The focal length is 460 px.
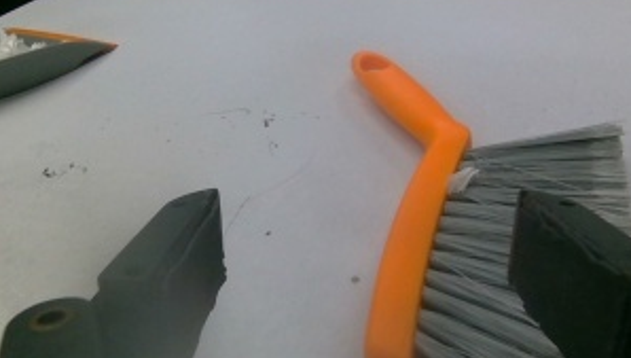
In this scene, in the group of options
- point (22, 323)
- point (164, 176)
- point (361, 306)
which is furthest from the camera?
point (164, 176)

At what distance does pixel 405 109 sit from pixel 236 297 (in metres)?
0.122

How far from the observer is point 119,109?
1.028ft

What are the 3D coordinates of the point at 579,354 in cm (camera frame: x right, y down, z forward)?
(4.3, 2.9, 7.3)

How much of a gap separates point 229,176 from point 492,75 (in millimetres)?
157

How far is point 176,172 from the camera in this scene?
244mm

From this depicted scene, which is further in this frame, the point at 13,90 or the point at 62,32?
the point at 62,32

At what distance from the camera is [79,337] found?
0.199ft

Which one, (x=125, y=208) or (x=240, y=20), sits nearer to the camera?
(x=125, y=208)

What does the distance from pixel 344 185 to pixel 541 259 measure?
0.132 metres

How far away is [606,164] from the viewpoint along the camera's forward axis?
188mm

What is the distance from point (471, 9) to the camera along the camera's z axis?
1.085ft

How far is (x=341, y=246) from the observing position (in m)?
0.185

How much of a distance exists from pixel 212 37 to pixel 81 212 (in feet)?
0.653

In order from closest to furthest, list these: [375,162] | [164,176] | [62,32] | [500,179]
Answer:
[500,179] → [375,162] → [164,176] → [62,32]

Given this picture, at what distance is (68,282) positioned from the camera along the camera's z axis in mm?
195

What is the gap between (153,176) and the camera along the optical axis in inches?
9.65

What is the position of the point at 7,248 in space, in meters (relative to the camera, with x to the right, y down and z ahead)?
(-0.147, 0.034, 0.222)

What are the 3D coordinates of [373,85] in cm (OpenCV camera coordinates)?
(3.2, -5.0, 24.9)

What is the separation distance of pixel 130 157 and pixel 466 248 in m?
0.191

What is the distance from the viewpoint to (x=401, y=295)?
148mm

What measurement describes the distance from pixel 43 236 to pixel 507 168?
218 millimetres
